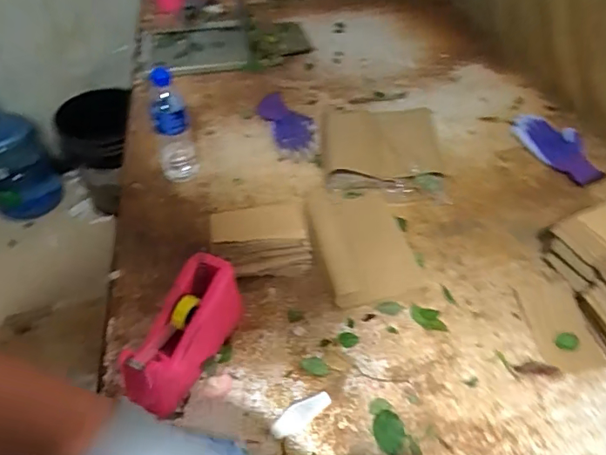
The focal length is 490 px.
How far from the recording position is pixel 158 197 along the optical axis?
3.040 feet

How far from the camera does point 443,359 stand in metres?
0.688

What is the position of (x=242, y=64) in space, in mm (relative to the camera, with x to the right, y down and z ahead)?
(-138, -371, 1109)

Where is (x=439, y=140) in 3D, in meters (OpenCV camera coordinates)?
(0.310, -0.197, 1.103)

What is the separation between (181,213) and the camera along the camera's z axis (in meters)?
0.890

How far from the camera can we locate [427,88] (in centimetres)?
114.9

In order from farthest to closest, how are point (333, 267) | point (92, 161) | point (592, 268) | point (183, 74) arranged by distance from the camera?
point (92, 161) → point (183, 74) → point (333, 267) → point (592, 268)

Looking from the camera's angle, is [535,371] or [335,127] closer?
[535,371]

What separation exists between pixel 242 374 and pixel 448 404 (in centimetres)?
27.8

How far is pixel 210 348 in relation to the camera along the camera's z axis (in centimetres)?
66.3

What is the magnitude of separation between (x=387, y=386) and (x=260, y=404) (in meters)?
0.171

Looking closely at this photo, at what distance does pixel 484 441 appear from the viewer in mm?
609

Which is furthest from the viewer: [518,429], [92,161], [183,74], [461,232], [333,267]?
[92,161]

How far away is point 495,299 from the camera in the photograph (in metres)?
0.761

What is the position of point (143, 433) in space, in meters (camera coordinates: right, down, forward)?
(-0.121, 0.157, 0.369)

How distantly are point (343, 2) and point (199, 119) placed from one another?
23.90 inches

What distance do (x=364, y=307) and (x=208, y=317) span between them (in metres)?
0.232

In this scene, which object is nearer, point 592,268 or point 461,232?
point 592,268

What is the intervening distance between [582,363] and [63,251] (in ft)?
5.602

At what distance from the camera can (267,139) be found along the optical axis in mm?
982

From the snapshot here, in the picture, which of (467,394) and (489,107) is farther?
(489,107)

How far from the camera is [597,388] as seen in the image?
0.658 metres

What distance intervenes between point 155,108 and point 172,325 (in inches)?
14.78
